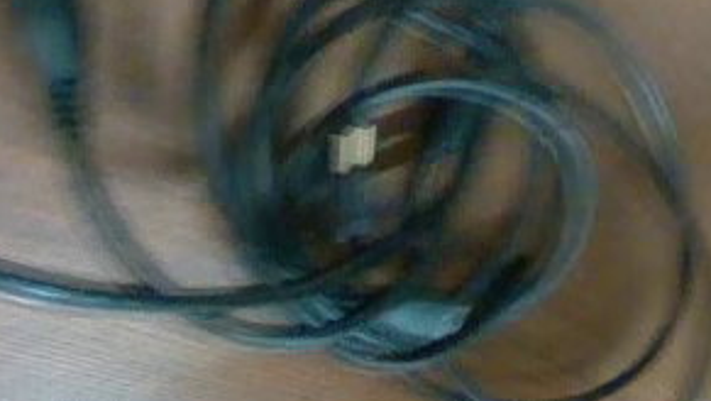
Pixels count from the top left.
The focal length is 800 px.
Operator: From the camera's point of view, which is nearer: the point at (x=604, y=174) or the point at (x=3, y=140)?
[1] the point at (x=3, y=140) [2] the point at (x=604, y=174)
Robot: [1]
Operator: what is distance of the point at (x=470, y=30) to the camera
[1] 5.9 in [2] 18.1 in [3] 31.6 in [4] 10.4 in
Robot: [4]
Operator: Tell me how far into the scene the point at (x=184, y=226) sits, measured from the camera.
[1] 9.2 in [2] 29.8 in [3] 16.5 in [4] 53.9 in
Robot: [1]
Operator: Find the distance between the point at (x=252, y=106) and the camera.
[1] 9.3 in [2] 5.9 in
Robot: [1]
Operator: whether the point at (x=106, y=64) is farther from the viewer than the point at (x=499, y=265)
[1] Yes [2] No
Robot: [2]
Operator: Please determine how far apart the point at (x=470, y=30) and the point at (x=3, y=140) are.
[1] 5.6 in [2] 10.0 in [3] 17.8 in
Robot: [1]
